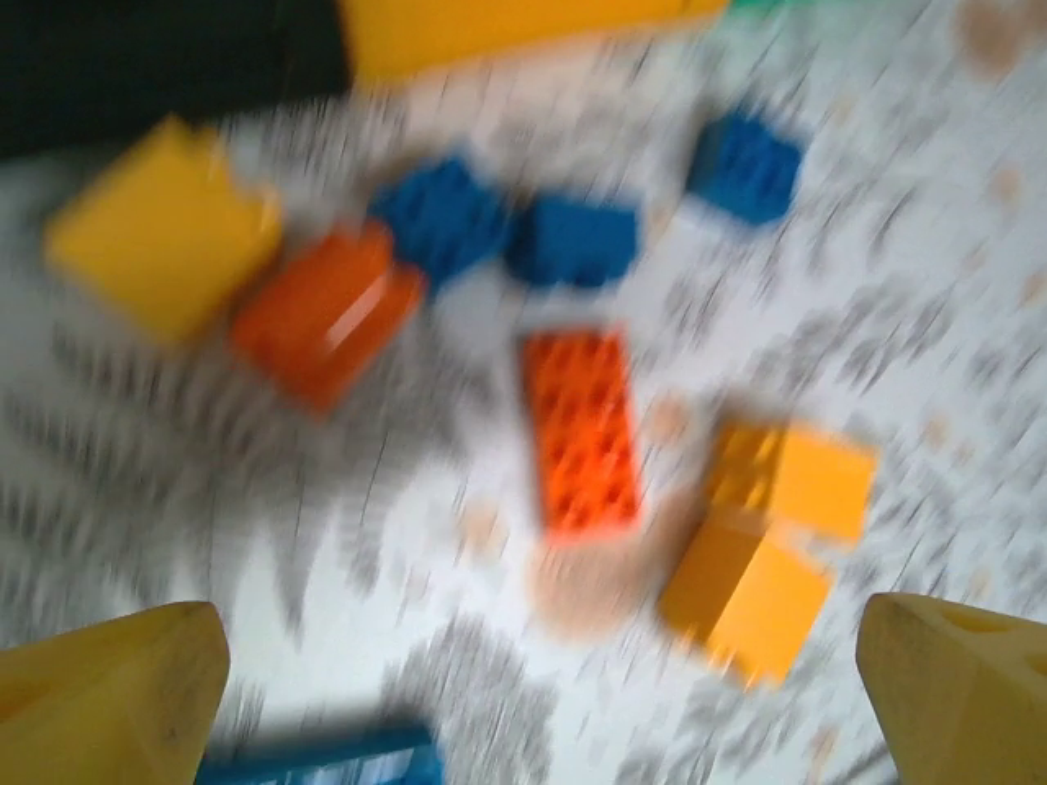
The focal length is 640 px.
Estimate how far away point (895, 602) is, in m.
0.085
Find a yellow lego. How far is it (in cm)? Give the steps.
Pixel: (166, 237)
Endpoints: (103, 298), (229, 172)
Span in the image = sqrt((229 - 103)^2 + (298 - 172)^2) = 178 px
Physical span: about 4.0 cm
Distance from the camera = focal length * physical span / span in the image = 640 * 4.0 / 178 = 14.4 cm
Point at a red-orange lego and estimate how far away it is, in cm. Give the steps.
Pixel: (344, 298)
Endpoints: (273, 377), (390, 238)
Span in the image = sqrt((390 - 273)^2 + (377 - 238)^2) = 182 px
Physical span: about 4.5 cm
Distance from the camera = focal length * physical span / span in the image = 640 * 4.5 / 182 = 15.8 cm
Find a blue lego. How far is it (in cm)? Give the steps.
Pixel: (743, 167)
Endpoints: (698, 142), (794, 192)
Span in the image = sqrt((794 - 698)^2 + (192 - 142)^2) = 108 px
Physical span: about 3.7 cm
Distance from the camera = focal length * physical span / span in the image = 640 * 3.7 / 108 = 21.9 cm
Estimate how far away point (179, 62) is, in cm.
13.9
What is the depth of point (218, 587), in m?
0.171
